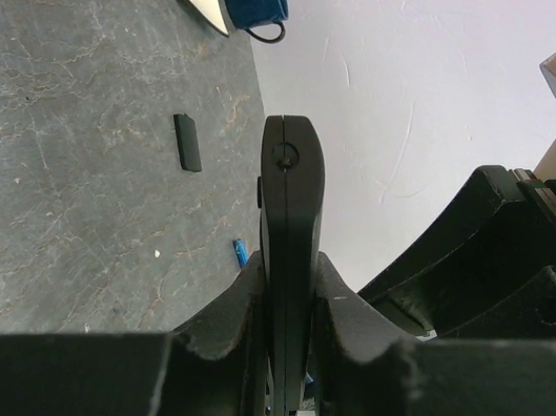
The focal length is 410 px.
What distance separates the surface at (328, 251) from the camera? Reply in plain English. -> The surface at (328, 251) is at a depth of 82.3 centimeters.
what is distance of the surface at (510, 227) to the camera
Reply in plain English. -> Measured from the camera, the surface at (510, 227) is 14.7 centimeters away.
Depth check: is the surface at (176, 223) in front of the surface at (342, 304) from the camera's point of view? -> No.
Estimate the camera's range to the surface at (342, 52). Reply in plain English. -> From the lens, the surface at (342, 52) is about 77.2 centimeters away.
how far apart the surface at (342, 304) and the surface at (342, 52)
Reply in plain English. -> As the crow flies, the surface at (342, 304) to the surface at (342, 52) is 75.2 centimeters.
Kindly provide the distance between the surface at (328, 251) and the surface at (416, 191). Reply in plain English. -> The segment joining the surface at (328, 251) and the surface at (416, 191) has a length of 20.8 centimeters.
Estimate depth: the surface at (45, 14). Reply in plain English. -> From the viewpoint of this photo, the surface at (45, 14) is 26.7 centimeters away.
